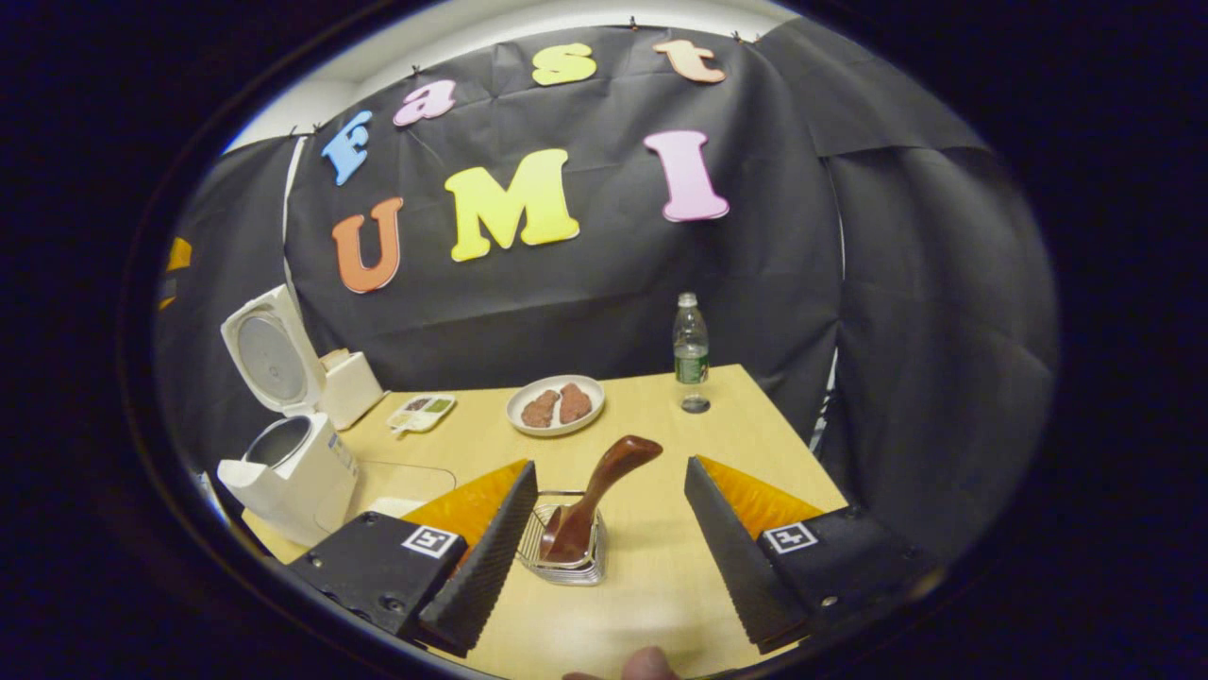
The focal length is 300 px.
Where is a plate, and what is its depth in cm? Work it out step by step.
Location: (551, 383)
Endpoints: (507, 416), (604, 395)
Apparent size = √((604 − 507)² + (416 − 395)²) = 99 px
True size ≈ 19.7 cm
Depth = focal length × true size ÷ apparent size = 300 × 19.7 ÷ 99 = 59.7 cm
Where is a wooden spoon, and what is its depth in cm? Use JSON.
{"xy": [568, 532], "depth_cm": 20.9}
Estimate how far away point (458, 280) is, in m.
0.719
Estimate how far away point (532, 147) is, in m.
0.628
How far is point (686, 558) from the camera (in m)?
0.232
